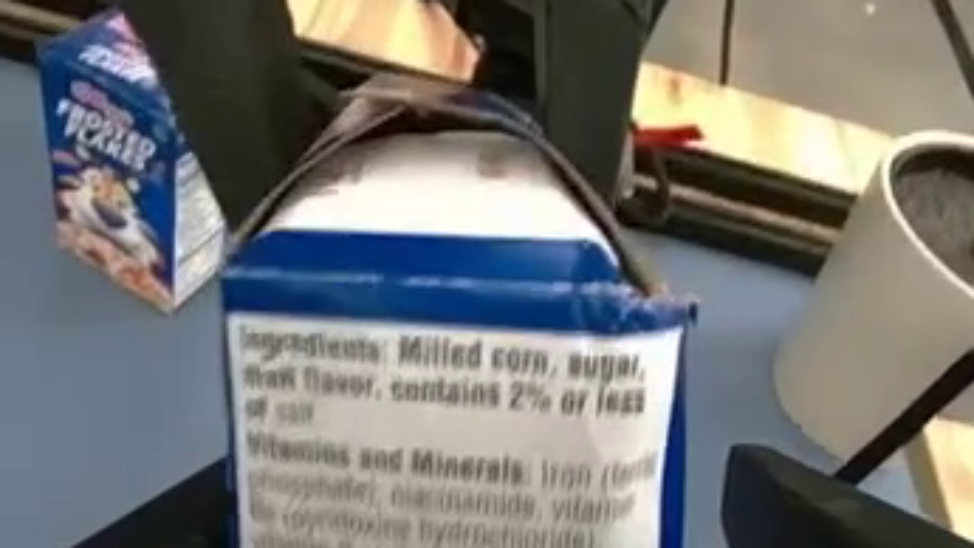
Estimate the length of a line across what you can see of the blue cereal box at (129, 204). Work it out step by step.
Physical size: about 12.8 cm
Edges: (53, 41), (176, 305)
Size in the image = sqrt((176 - 53)^2 + (305 - 41)^2) = 291 px
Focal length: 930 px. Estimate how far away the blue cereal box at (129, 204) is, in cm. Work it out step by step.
Distance from the camera = focal length * physical size / size in the image = 930 * 12.8 / 291 = 40.9 cm
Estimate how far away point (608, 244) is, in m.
0.078
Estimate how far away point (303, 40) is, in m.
0.584
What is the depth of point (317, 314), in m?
0.073
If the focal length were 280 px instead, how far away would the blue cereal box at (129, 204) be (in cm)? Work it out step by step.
Distance from the camera = focal length * physical size / size in the image = 280 * 12.8 / 291 = 12.3 cm
